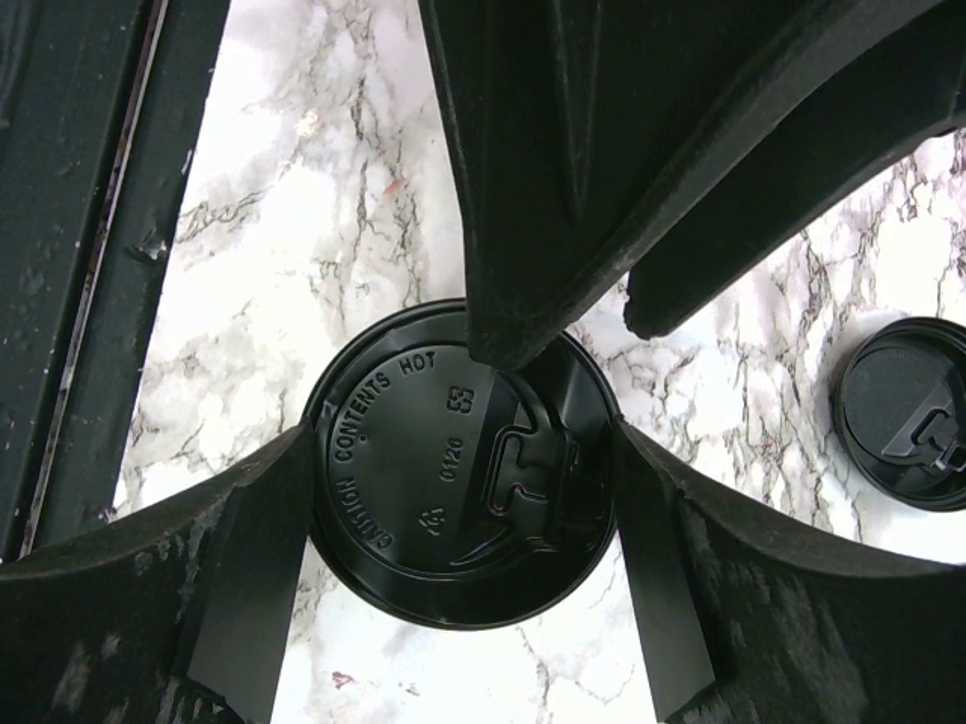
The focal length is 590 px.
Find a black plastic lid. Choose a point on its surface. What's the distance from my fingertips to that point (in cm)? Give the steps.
Where the fingertips would meet: pixel (462, 443), depth ≈ 14.9 cm
Black plastic lid: pixel (464, 496), depth ≈ 15.0 cm
Ahead = object depth - fingertip depth = 15.0 - 14.9 = 0.1 cm
Right of the fingertips ≈ 0.0 cm
Down from the fingertips ≈ 1.4 cm
Distance = √(ahead² + right² + down²) = √(0.1² + 0.0² + 1.4²) = 1.4 cm
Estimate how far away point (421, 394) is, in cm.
15.1
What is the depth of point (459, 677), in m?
0.261
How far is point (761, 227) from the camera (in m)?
0.143
